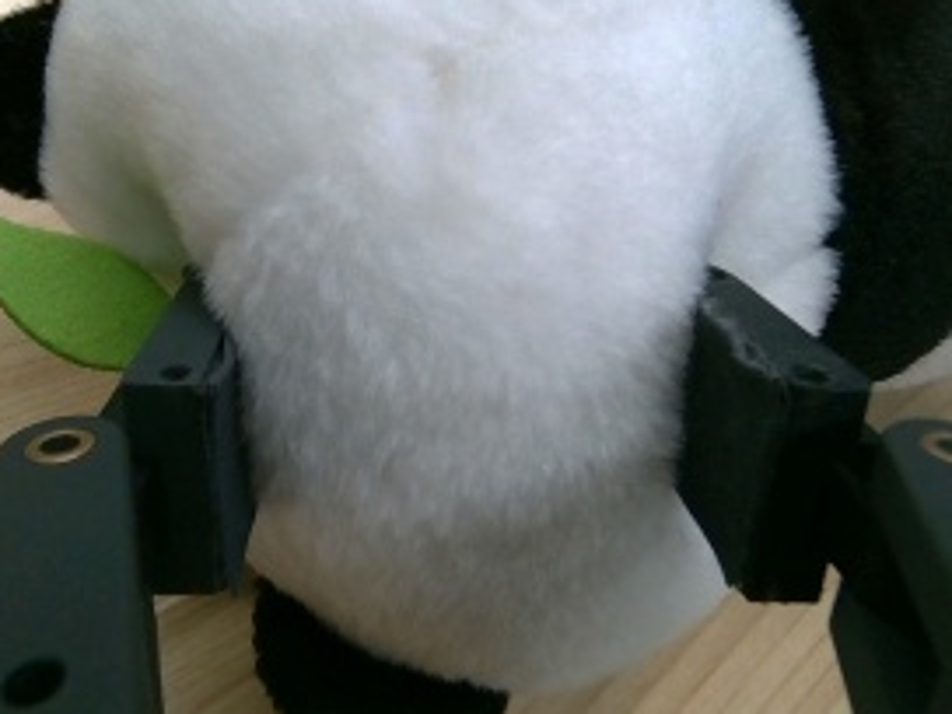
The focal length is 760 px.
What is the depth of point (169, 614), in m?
0.136
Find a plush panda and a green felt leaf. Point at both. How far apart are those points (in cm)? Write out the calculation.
Plush panda: pixel (456, 106), depth ≈ 7.9 cm
Green felt leaf: pixel (82, 299), depth ≈ 11.8 cm
Gap in the image plane ≈ 5.8 cm
Depth gap = 11.8 − 7.9 = 3.9 cm
Total distance = √(gap in the image plane² + depth gap²) = √(5.8² + 3.9²) = 7.0 cm
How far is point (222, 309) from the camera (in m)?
0.086
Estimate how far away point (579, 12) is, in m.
0.090
